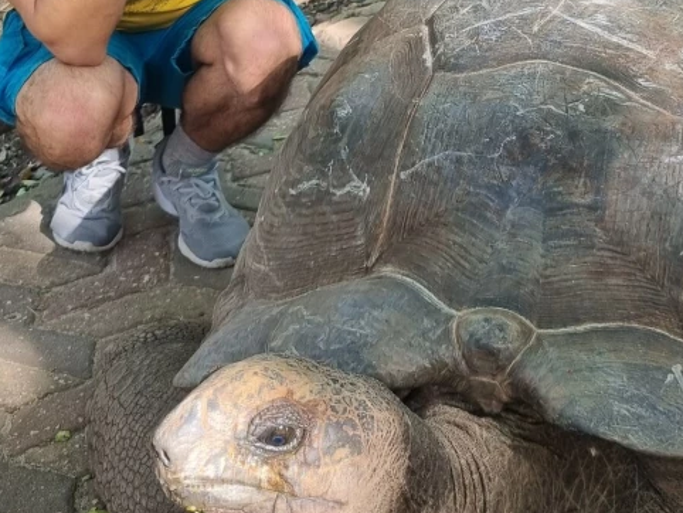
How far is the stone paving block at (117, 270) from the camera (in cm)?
258.0
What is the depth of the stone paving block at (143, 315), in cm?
243.4
